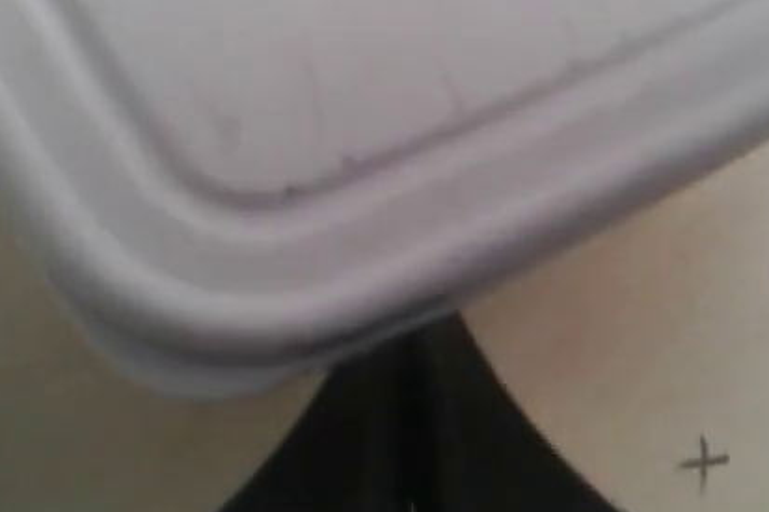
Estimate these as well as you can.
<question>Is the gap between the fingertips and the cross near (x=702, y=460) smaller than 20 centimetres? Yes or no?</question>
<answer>yes</answer>
